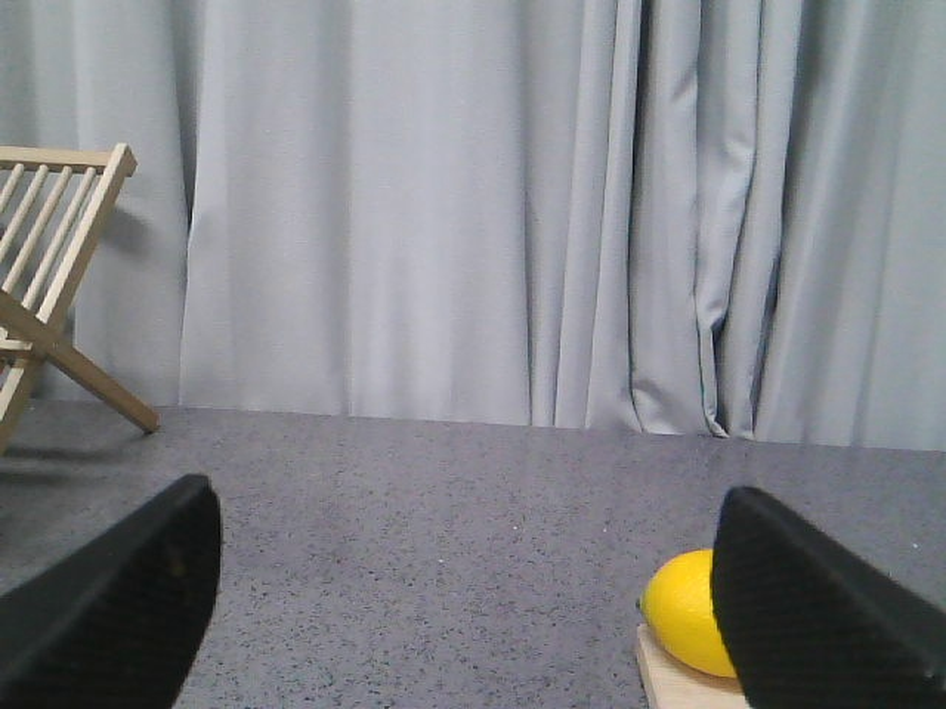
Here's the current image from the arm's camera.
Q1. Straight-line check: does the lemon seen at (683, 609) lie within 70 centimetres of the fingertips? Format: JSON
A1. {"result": true}

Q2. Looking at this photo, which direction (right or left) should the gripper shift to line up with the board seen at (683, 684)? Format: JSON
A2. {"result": "right"}

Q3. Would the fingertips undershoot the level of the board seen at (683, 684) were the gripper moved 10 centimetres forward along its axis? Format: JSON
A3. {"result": true}

